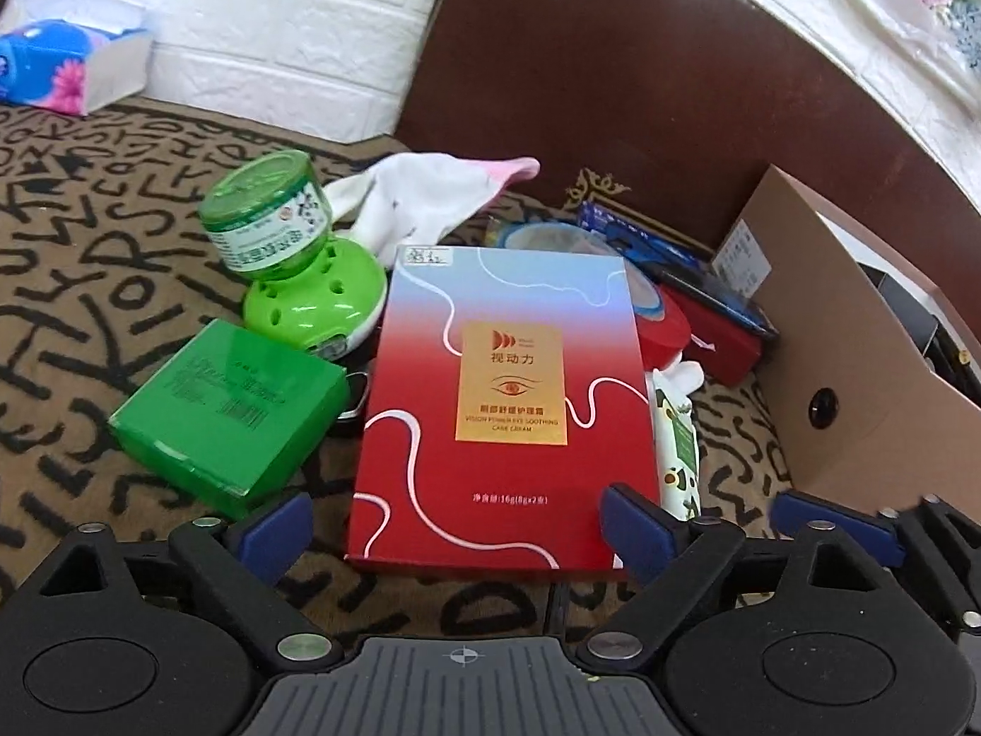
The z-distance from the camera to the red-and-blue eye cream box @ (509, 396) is 0.185 metres.
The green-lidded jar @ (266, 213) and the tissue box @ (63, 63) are 0.324 metres apart.
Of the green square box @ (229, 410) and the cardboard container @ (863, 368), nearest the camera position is the green square box.
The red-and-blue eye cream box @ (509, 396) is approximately 0.101 metres in width.
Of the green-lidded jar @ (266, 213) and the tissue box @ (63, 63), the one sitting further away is the tissue box.
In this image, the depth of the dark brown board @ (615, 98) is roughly 0.377 metres.
